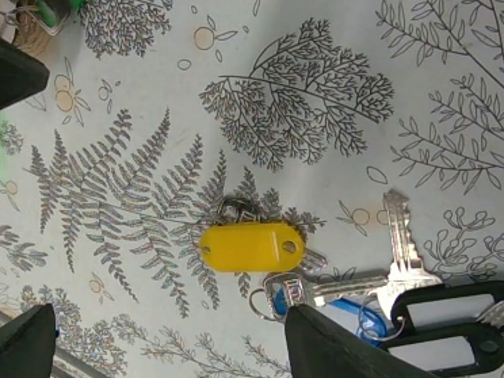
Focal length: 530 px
**Express, in the camera's frame, the shift needed to bring the bare silver key at <408, 274> to the location of the yellow-tagged key at <237, 247>: left/right, up/down, forward/back.
Options: 6 cm right, 1 cm up, 3 cm forward | 6 cm left, 1 cm up, 3 cm forward**
6 cm left, 1 cm up, 3 cm forward

**Looking at the gripper camera image, is the yellow-tagged key at <237, 247> narrower than 1 cm?
Options: Yes | No**
No

